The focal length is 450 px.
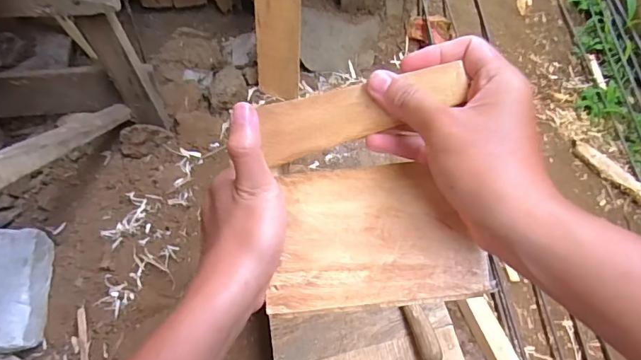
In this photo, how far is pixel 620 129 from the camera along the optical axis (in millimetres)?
1033

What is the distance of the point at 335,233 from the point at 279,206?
0.149 ft

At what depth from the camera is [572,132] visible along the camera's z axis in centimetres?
103.4

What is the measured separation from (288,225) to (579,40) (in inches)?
47.84

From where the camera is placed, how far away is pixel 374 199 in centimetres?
32.2

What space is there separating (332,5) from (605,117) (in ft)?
2.372

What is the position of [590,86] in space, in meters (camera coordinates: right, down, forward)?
(0.685, -0.236, 1.119)

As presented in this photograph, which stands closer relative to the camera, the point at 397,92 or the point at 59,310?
the point at 397,92

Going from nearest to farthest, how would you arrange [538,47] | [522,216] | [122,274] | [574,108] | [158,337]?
[522,216], [158,337], [122,274], [574,108], [538,47]

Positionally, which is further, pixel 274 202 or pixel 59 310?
pixel 59 310

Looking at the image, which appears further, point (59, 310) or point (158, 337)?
point (59, 310)

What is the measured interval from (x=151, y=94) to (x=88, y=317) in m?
0.429

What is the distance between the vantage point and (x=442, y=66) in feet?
0.938

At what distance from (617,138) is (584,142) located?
0.093 metres

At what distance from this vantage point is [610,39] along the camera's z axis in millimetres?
1162

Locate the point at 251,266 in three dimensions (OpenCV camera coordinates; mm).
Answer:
(-43, 55, 286)

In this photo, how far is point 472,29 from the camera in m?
1.185

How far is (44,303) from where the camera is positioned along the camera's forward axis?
814 mm

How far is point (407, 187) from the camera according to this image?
0.320 metres

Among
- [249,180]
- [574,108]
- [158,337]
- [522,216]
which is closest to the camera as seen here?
[522,216]

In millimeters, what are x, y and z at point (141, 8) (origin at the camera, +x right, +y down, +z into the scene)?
(-447, -430, 1186)

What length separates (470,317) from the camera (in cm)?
69.3

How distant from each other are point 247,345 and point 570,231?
1.922 ft
